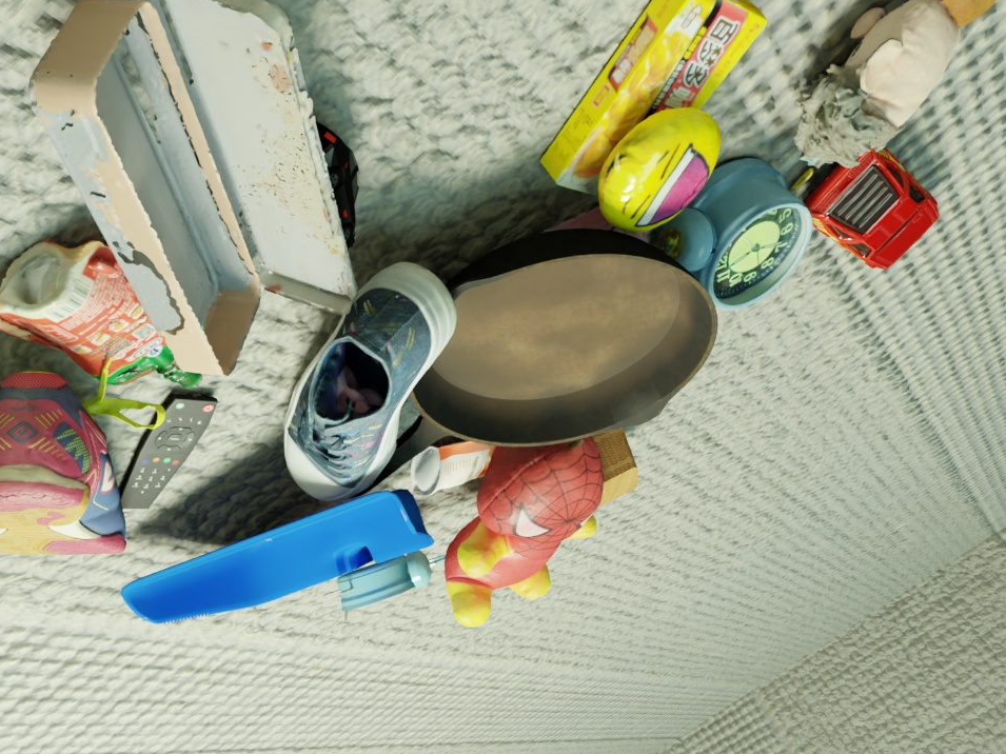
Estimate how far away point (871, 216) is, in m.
0.807
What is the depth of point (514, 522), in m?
0.828
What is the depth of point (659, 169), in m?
0.618
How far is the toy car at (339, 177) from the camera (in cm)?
55.9
